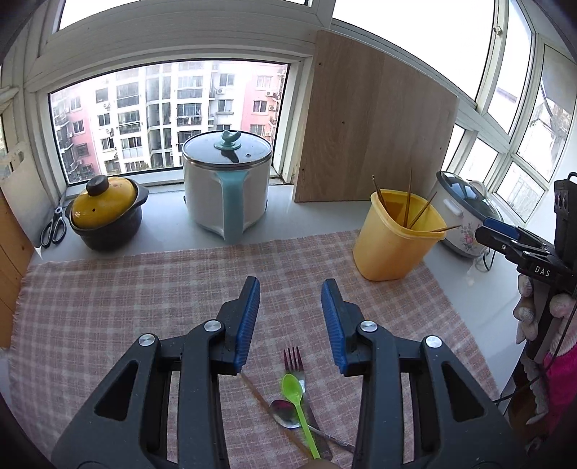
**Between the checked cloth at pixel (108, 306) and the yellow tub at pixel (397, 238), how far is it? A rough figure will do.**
468 mm.

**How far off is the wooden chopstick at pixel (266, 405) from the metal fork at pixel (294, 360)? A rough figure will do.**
76 mm.

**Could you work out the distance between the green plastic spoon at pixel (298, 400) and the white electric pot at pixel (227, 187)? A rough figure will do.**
309 mm.

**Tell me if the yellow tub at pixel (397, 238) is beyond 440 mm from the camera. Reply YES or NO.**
NO.

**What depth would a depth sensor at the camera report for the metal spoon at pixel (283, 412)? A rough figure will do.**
199 mm.

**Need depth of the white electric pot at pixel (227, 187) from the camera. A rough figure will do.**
312 mm.

